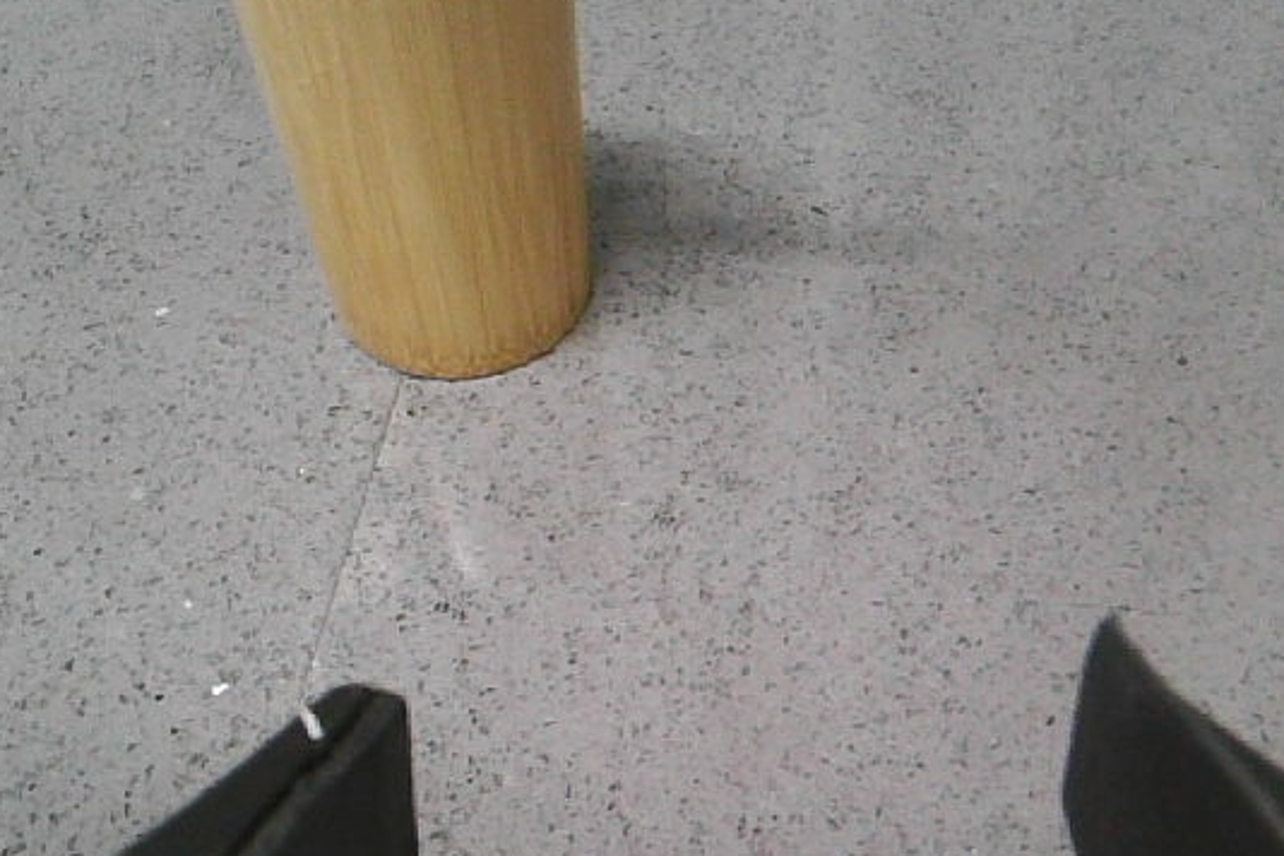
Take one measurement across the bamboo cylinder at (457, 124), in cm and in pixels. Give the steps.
Physical size ≈ 7.6 cm
Edges: (280, 136), (580, 116)
Size in pixels = √((580 − 280)² + (136 − 116)²) = 301 px
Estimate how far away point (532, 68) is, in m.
0.286
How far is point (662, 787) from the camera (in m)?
0.285
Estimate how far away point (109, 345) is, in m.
0.364
